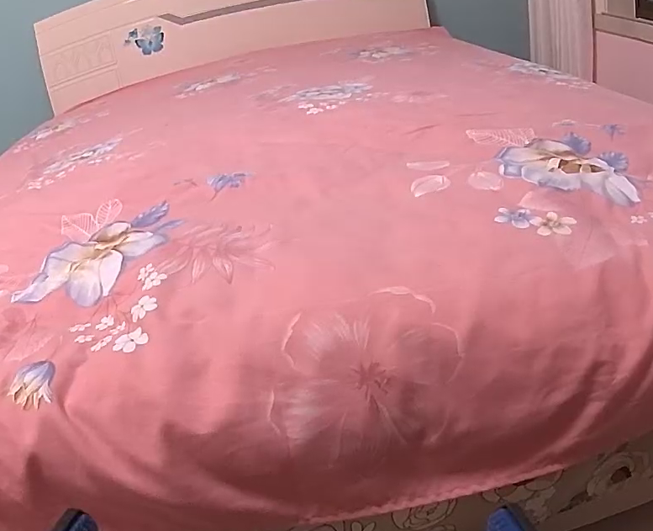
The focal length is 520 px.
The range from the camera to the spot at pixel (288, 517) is 15 inches.
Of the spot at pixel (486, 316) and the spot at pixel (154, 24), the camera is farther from the spot at pixel (154, 24).
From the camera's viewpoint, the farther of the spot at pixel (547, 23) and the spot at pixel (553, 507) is the spot at pixel (547, 23).
